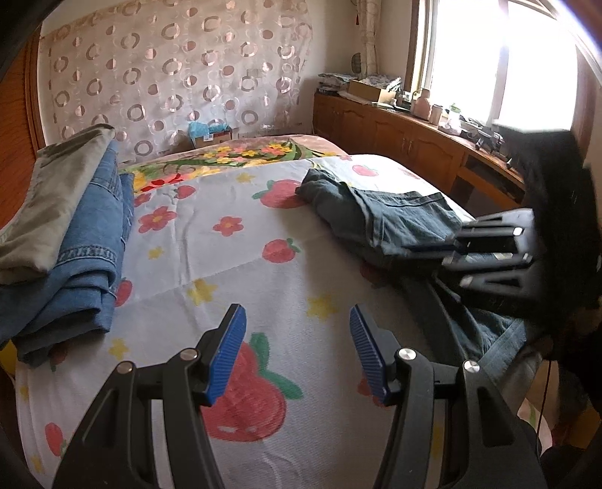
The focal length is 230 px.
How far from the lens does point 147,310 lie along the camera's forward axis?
0.163 m

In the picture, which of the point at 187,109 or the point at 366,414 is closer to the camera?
the point at 366,414

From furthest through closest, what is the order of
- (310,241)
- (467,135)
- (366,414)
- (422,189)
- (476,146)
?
(467,135), (476,146), (422,189), (310,241), (366,414)

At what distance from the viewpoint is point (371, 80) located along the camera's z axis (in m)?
1.472

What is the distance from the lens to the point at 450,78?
3.680 ft

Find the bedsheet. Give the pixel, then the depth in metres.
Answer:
[225, 271], 0.203 metres

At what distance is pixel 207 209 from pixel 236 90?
1.814 m

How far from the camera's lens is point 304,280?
20.2 centimetres

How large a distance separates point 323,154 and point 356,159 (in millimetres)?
819

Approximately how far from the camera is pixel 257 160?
106.5 centimetres

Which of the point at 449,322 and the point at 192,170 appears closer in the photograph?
the point at 449,322

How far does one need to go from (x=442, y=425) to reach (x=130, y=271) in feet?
1.007

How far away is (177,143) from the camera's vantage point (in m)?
1.571

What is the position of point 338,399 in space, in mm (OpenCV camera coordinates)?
(26, 99, 129)

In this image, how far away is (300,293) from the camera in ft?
0.629

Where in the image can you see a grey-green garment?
(63, 226)

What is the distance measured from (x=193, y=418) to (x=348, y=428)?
0.113 meters

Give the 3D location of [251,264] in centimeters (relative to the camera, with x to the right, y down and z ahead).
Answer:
(-4.4, 1.3, 21.2)

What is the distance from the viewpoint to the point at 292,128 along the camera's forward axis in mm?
1954

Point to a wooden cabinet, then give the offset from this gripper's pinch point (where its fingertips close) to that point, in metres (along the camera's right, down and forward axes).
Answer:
[406, 139], offset (0.696, -0.749, 1.131)
